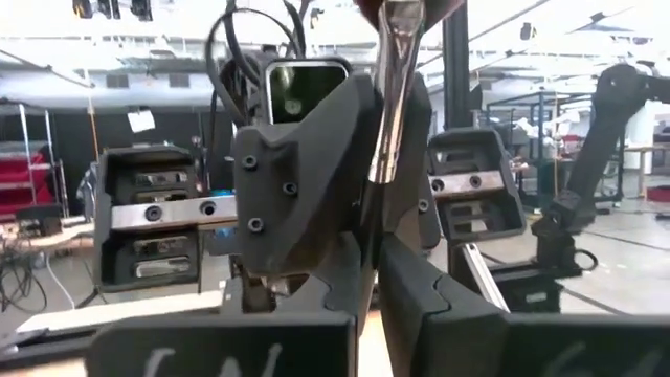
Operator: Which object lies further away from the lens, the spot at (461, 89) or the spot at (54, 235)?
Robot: the spot at (54, 235)
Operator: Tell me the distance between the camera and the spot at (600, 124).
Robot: 60.1 centimeters
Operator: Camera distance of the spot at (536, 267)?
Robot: 71.1 centimeters
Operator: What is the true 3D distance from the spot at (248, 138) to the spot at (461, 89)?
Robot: 54.0 centimeters
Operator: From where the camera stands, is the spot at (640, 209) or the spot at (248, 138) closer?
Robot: the spot at (248, 138)
